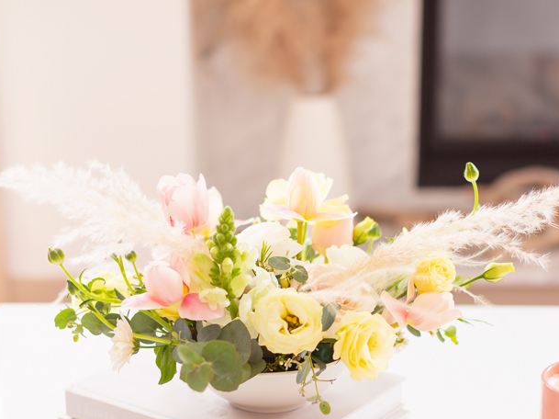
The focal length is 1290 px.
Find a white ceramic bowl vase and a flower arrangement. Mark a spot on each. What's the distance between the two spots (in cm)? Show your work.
White ceramic bowl vase: pixel (278, 390), depth ≈ 102.7 cm
Flower arrangement: pixel (277, 273), depth ≈ 102.5 cm
Gap in the image plane ≈ 9.3 cm
Depth gap = 102.7 - 102.5 = 0.2 cm
Total distance = √(gap in the image plane² + depth gap²) = √(9.3² + 0.2²) = 9.3 cm
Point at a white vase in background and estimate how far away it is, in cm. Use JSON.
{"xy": [316, 141], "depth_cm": 252.1}
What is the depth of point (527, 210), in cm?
95.6
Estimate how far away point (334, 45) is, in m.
2.573
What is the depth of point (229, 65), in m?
2.697
